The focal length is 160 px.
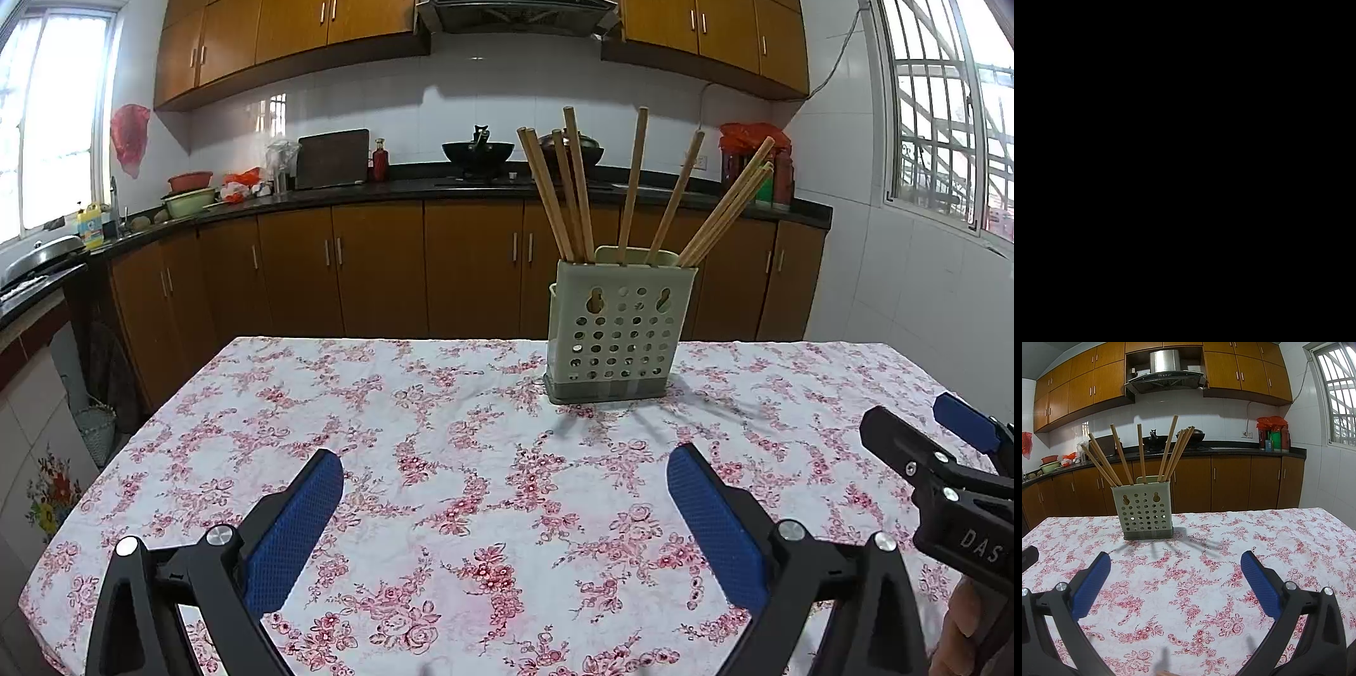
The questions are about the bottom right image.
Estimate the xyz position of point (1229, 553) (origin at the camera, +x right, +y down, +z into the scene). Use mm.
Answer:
(90, 96, 329)

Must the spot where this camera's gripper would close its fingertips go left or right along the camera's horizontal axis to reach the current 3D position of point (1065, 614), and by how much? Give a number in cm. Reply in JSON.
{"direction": "left", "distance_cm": 4.2}

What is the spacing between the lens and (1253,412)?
1.736m

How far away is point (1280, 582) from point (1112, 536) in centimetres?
41.3

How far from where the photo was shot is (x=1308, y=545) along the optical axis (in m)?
0.317

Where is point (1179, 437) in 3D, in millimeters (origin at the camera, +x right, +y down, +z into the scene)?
(-15, -128, 265)

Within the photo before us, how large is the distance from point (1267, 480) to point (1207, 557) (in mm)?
1517

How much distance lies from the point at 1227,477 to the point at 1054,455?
2434mm

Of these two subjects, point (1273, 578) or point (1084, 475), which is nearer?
point (1273, 578)

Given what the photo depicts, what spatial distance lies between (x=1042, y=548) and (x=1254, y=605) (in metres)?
0.543

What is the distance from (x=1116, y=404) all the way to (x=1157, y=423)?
0.617 metres

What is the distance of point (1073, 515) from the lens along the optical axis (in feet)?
5.251

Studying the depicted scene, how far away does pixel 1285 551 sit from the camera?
1.014 feet

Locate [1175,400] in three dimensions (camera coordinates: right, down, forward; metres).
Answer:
(-0.137, -1.383, 1.668)

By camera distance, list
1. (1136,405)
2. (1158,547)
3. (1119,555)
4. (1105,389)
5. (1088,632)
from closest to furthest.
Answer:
(1088,632) → (1119,555) → (1158,547) → (1105,389) → (1136,405)

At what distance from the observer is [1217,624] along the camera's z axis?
0.580ft

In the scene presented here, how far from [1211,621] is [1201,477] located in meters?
1.407

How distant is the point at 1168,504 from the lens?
1.151 ft

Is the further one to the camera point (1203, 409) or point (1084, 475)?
point (1203, 409)

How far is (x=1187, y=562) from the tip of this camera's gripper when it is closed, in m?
0.190

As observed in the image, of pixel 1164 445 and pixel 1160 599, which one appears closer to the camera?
pixel 1160 599

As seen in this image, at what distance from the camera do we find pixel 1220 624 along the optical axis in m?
0.176

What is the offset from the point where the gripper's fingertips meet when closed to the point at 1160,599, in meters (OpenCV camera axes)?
(-0.034, 0.108, 0.092)

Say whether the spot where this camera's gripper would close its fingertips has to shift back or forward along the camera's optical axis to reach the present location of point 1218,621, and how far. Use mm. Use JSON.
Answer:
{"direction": "forward", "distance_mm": 52}

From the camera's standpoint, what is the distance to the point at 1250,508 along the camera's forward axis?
65.26 inches

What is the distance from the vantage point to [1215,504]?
1626 millimetres

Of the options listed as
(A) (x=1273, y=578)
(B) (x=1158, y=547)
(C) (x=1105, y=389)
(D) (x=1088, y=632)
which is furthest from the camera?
(C) (x=1105, y=389)
